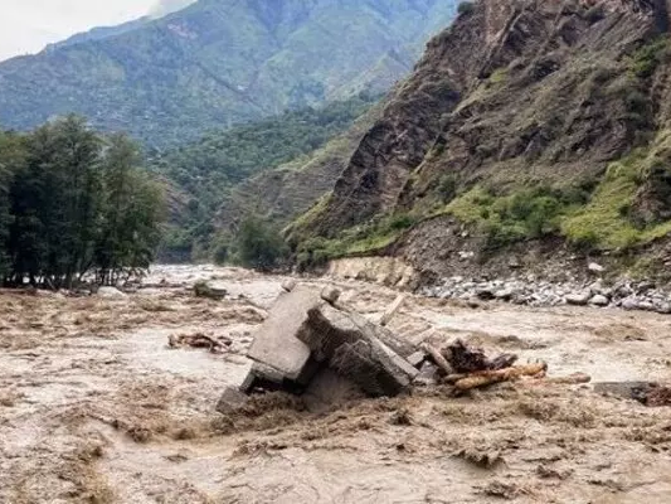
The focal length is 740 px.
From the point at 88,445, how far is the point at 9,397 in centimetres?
431

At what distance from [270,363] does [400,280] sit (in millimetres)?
47105

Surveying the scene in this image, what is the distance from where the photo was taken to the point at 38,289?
51.0 m

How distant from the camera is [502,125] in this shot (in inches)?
2879

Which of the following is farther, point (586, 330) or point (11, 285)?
point (11, 285)

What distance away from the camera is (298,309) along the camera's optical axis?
50.8 feet

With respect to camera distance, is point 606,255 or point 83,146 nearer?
point 606,255

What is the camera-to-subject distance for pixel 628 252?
41180 mm

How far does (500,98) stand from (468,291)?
1441 inches

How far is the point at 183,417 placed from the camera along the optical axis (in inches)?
578

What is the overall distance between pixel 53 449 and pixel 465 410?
6968 millimetres

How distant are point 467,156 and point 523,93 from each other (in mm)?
9022

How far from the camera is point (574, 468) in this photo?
991cm

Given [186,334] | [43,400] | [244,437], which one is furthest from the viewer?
[186,334]

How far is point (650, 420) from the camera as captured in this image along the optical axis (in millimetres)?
12163

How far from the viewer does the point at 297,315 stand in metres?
15.3

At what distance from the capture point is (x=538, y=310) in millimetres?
36483

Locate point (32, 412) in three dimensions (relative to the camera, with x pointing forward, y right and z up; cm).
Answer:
(1407, -567, -300)

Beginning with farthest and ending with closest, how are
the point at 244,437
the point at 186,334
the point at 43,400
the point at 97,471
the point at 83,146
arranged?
the point at 83,146 → the point at 186,334 → the point at 43,400 → the point at 244,437 → the point at 97,471

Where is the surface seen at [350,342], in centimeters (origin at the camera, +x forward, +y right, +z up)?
(1401, 29, -170)

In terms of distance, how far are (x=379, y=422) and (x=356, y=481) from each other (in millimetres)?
2782

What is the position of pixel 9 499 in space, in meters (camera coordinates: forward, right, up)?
(9.51, -4.11, -3.12)

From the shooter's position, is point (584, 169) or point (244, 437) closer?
point (244, 437)
